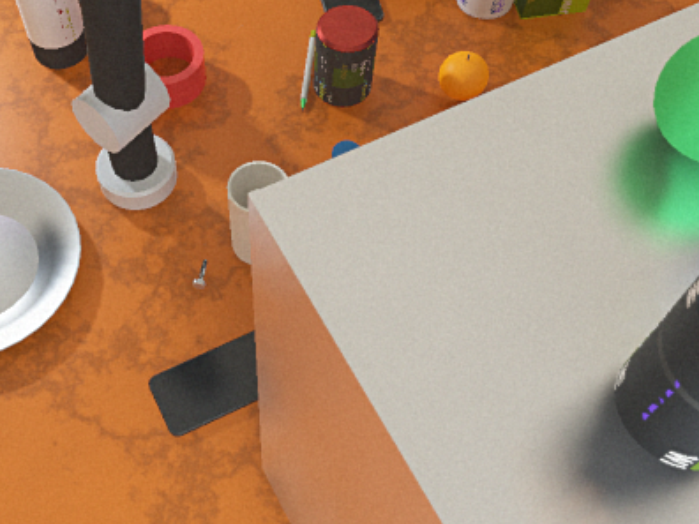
1. distance from camera to the phone at (207, 385)?
~37.6 inches
2. Find the distance between the surface at (117, 179) and the camera.
~41.1 inches
3. Checking: how far is the surface at (202, 357) from my camera right now?
~38.2 inches
4. Depth of the surface at (357, 62) from the viewer?
~42.8 inches
5. Given the surface at (255, 290) and the surface at (281, 249), return the one closer to the camera.
the surface at (281, 249)
6. need distance the phone at (207, 385) to the surface at (502, 403)
~22.4 inches
7. distance camera the surface at (472, 209)
~19.2 inches
8. Depth of the surface at (502, 403) from the viewer?
~17.2 inches
